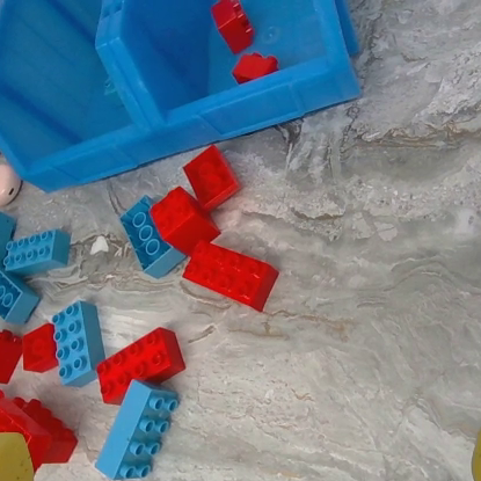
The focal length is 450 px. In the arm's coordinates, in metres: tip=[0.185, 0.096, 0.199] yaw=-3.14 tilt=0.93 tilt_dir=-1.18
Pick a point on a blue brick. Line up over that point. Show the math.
Blue brick: pixel (131, 446)
Where the gripper would land: (407, 456)
Gap right in the picture ≈ -0.170 m
Gap up in the picture ≈ 0.009 m
Picture right, in the arm's axes = (cos(yaw), sin(yaw)) = (cos(-3.14), sin(-3.14)) = (-1.000, -0.002)
Picture up, in the arm's axes = (-sin(yaw), cos(yaw)) = (0.002, -1.000)
Move = gap right * picture right + gap up * picture up = -0.170 * (-1.000, -0.002) + 0.009 * (0.002, -1.000) = (0.170, -0.009) m
Target = tip + move = (0.185, 0.096) + (0.170, -0.009) = (0.355, 0.087) m
Distance to move = sqrt(0.170^2 + (-0.009)^2) = 0.170 m
Lined up before the move (within 0.02 m)? 0.170 >= 0.02, so no
